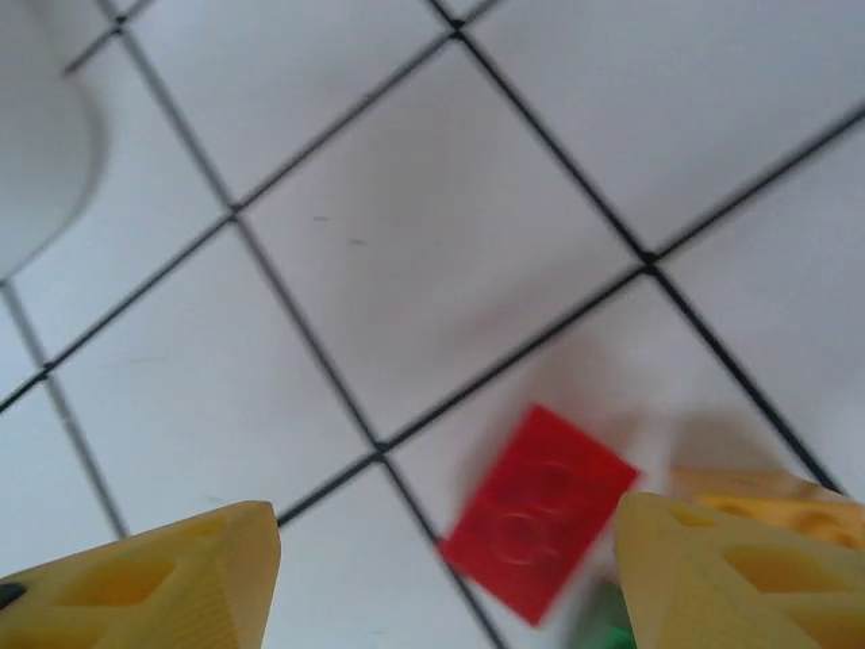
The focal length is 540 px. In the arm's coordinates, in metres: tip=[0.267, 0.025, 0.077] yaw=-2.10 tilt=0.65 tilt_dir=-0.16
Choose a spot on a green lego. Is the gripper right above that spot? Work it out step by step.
Green lego: at (602, 629)
Where the gripper would land: (491, 486)
Gap right in the picture ≈ 0.025 m
Gap up in the picture ≈ -0.035 m
Picture right, in the arm's axes = (cos(yaw), sin(yaw)) = (cos(-2.10), sin(-2.10)) = (-0.505, -0.863)
Picture up, in the arm's axes = (-sin(yaw), cos(yaw)) = (0.863, -0.505)
Move = gap right · picture right + gap up · picture up = 0.025 · (-0.505, -0.863) + (-0.035) · (0.863, -0.505) = (-0.043, -0.004) m
Target = tip + move = (0.267, 0.025) + (-0.043, -0.004) = (0.224, 0.021) m
Length of the move = √((-0.043)² + (-0.004)²) = 0.043 m
Lined up (within 0.02 m)? 0.043 ≥ 0.02, so no
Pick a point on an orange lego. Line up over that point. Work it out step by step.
Orange lego: at (744, 484)
Where the gripper would land: (491, 486)
Gap right in the picture ≈ 0.060 m
Gap up in the picture ≈ 0.000 m
Picture right, in the arm's axes = (cos(yaw), sin(yaw)) = (cos(-2.10), sin(-2.10)) = (-0.505, -0.863)
Picture up, in the arm's axes = (-sin(yaw), cos(yaw)) = (0.863, -0.505)
Move = gap right · picture right + gap up · picture up = 0.060 · (-0.505, -0.863) + 0.000 · (0.863, -0.505) = (-0.030, -0.052) m
Target = tip + move = (0.267, 0.025) + (-0.030, -0.052) = (0.237, -0.027) m
Length of the move = √((-0.030)² + (-0.052)²) = 0.060 m
Already lined up (within 0.02 m)? 0.060 ≥ 0.02, so no
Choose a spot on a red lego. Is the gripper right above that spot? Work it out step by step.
Red lego: at (541, 511)
Where the gripper would land: (491, 486)
Gap right in the picture ≈ 0.012 m
Gap up in the picture ≈ -0.007 m
Picture right, in the arm's axes = (cos(yaw), sin(yaw)) = (cos(-2.10), sin(-2.10)) = (-0.505, -0.863)
Picture up, in the arm's axes = (-sin(yaw), cos(yaw)) = (0.863, -0.505)
Move = gap right · picture right + gap up · picture up = 0.012 · (-0.505, -0.863) + (-0.007) · (0.863, -0.505) = (-0.012, -0.007) m
Target = tip + move = (0.267, 0.025) + (-0.012, -0.007) = (0.255, 0.018) m
Length of the move = √((-0.012)² + (-0.007)²) = 0.014 m
Lined up (within 0.02 m)? 0.014 < 0.02, so yes
